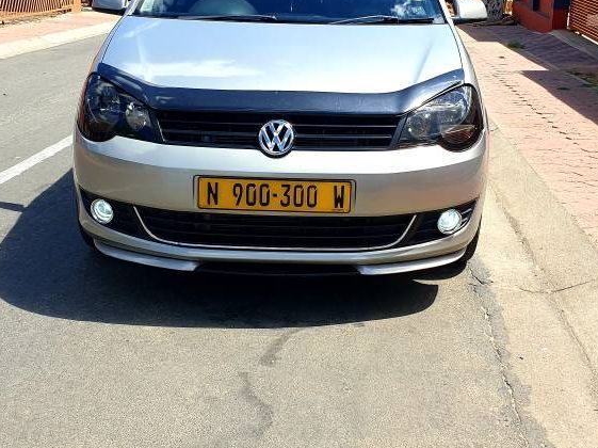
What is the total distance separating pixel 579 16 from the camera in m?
15.3

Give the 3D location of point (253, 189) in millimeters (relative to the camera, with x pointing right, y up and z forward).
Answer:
(-176, 133, 3548)

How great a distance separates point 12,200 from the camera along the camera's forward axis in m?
5.63

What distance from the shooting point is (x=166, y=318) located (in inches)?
153

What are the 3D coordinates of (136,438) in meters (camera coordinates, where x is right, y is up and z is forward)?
(-0.52, -0.68, 2.95)

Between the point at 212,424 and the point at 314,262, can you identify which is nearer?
the point at 212,424

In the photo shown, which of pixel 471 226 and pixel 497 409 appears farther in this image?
pixel 471 226

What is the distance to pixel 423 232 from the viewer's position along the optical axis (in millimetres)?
3823

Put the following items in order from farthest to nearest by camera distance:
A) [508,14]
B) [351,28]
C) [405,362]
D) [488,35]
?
[508,14], [488,35], [351,28], [405,362]

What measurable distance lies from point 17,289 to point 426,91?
6.63 ft

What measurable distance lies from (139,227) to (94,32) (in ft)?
53.0

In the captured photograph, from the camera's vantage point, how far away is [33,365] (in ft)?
11.2

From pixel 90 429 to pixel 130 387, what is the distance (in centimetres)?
31

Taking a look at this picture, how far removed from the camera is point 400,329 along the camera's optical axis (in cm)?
388

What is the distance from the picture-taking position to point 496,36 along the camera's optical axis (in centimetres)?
1645

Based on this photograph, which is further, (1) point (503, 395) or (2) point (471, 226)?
(2) point (471, 226)

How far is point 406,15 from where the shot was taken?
15.6 feet

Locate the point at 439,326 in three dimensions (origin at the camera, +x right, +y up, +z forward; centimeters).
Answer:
(59, -43, 392)

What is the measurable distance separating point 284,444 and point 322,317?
41.4 inches

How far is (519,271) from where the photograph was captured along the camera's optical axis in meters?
4.64

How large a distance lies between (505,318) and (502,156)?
2952mm

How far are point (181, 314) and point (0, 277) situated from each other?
38.9 inches

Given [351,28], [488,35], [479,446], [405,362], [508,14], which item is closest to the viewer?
[479,446]
